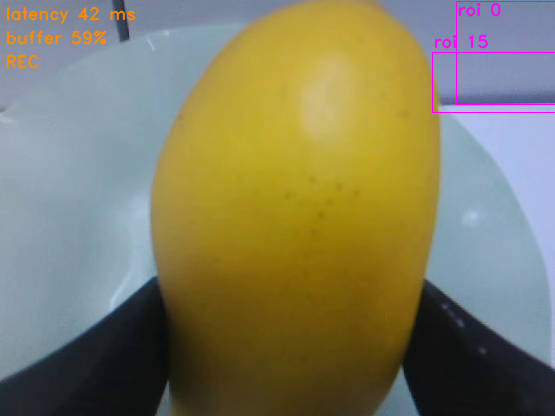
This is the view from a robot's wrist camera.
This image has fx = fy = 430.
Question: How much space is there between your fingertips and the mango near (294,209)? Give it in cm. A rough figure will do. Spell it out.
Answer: five centimetres

